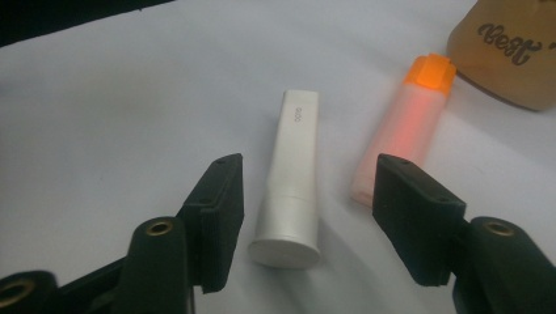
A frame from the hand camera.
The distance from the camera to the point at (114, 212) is 131 mm.
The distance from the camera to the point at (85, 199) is 135 mm.
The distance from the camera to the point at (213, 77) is 194 mm.
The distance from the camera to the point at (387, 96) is 182 mm.
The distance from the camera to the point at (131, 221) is 128 mm.
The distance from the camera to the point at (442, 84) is 163 mm.
